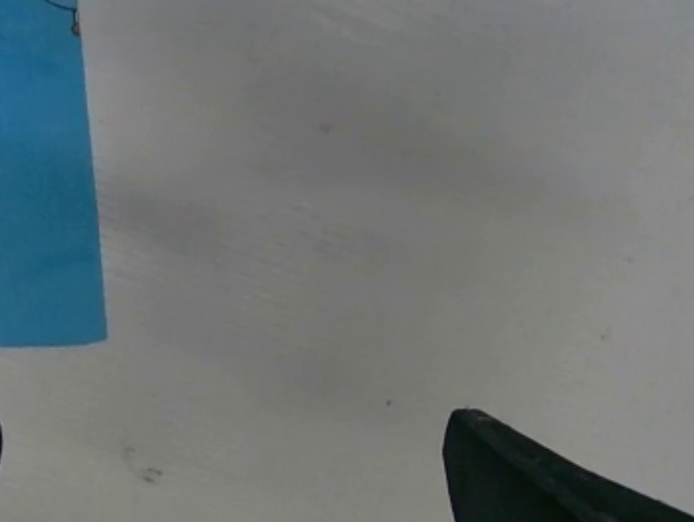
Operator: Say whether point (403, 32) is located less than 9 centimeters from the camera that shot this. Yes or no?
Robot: no
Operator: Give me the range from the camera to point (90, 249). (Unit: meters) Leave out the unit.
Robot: 0.223
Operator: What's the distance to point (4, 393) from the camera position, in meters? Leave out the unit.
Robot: 0.235
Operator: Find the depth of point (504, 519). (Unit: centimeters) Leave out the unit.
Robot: 11.5
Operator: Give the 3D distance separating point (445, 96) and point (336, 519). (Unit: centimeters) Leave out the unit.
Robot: 14.7
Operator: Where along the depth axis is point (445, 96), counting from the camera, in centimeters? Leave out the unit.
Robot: 22.1
